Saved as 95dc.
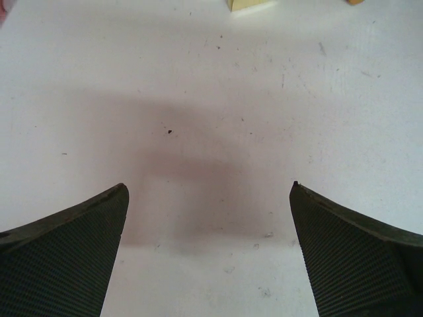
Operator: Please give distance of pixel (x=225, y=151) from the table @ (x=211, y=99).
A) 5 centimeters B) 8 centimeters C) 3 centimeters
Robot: A
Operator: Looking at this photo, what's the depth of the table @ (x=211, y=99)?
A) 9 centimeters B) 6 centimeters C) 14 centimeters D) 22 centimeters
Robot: D
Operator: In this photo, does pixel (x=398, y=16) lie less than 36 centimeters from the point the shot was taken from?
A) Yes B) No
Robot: A
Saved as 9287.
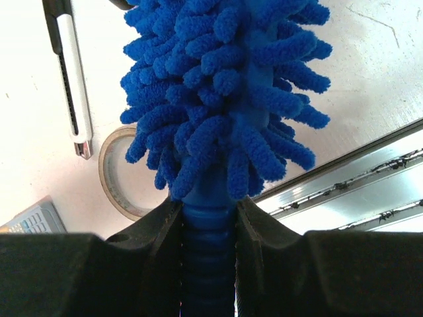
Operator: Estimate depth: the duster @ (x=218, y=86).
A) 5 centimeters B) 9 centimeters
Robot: B
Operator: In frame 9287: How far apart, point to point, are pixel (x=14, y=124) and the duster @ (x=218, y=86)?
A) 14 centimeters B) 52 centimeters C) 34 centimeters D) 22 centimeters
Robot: C
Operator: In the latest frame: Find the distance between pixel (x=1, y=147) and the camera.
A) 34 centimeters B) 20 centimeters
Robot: A
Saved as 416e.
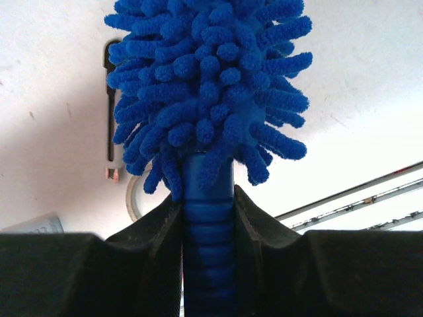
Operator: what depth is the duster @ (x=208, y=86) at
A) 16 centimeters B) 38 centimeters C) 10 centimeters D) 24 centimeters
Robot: C
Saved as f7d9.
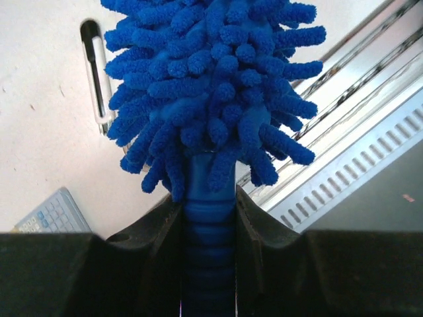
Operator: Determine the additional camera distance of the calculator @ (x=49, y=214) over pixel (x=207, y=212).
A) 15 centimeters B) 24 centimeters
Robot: B
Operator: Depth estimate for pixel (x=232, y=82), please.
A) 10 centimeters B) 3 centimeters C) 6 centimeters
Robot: A
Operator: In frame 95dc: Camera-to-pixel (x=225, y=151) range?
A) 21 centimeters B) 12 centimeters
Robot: A
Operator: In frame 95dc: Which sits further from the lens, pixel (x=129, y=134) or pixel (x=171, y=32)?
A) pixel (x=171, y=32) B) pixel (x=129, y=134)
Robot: A
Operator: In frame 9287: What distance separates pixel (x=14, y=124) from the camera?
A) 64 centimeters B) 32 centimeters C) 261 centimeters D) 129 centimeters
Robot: B
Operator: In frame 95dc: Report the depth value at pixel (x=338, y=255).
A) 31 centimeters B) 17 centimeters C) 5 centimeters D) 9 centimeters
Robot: D
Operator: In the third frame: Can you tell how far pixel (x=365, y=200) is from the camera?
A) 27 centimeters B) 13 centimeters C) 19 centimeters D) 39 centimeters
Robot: A
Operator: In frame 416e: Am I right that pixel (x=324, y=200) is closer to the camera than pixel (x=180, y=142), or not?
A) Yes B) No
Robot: B
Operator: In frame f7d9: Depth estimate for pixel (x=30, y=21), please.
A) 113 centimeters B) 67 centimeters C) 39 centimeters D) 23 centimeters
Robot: C
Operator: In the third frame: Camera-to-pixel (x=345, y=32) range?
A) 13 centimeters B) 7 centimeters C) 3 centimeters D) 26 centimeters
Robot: D
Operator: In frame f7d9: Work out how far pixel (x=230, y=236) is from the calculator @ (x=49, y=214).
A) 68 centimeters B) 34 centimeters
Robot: B
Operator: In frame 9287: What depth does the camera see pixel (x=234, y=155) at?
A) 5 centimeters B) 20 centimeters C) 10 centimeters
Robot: C
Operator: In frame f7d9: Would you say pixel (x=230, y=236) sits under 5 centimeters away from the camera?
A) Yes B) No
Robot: B
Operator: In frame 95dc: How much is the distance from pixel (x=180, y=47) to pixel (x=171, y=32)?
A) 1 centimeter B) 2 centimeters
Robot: B
